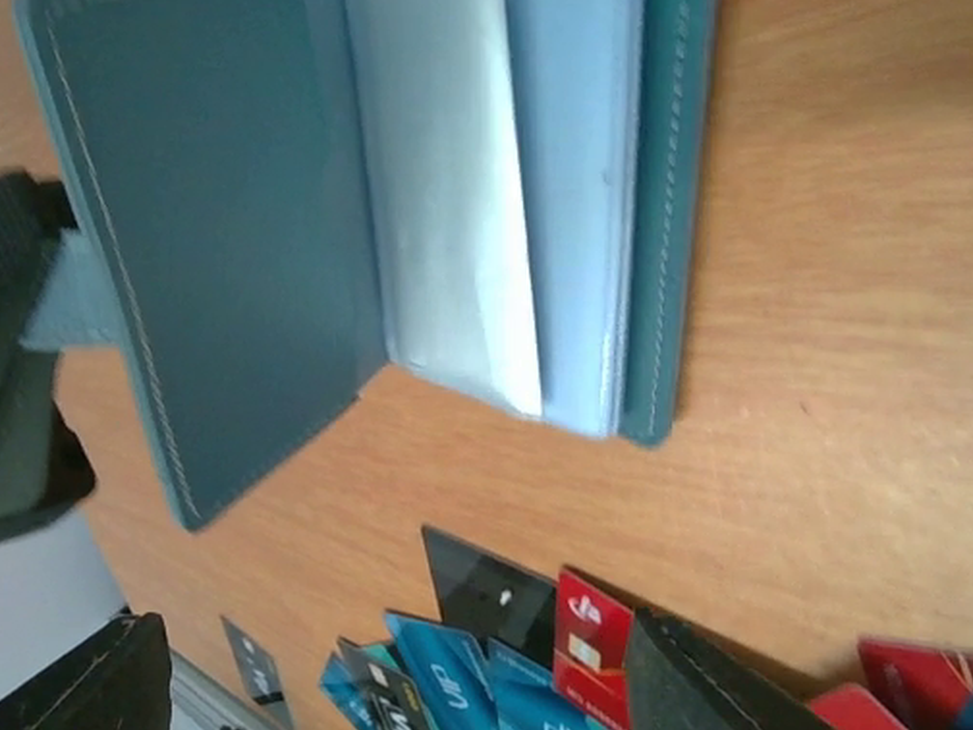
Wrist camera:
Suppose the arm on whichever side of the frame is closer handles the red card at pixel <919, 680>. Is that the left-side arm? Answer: no
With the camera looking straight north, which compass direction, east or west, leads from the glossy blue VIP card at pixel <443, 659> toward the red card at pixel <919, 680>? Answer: east
